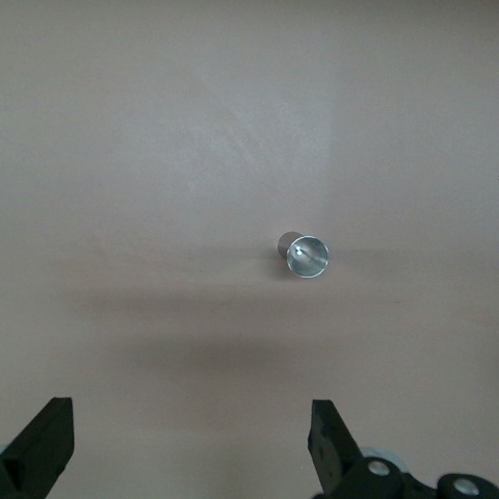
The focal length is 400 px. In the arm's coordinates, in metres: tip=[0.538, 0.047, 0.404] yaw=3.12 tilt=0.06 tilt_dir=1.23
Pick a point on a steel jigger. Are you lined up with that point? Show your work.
Steel jigger: at (304, 254)
Going straight down, the gripper lands at: (218, 255)
Offset right in the picture ≈ 0.104 m
Offset up in the picture ≈ 0.015 m
Picture right, in the arm's axes = (cos(yaw), sin(yaw)) = (cos(3.12), sin(3.12)) = (-1.000, 0.022)
Picture up, in the arm's axes = (-sin(yaw), cos(yaw)) = (-0.022, -1.000)
Move = offset right × picture right + offset up × picture up = 0.104 × (-1.000, 0.022) + 0.015 × (-0.022, -1.000) = (-0.104, -0.013) m
Goal = tip + move = (0.538, 0.047) + (-0.104, -0.013) = (0.434, 0.034) m
Distance to move = √((-0.104)² + (-0.013)²) = 0.105 m
Lined up (within 0.02 m)? 0.105 ≥ 0.02, so no
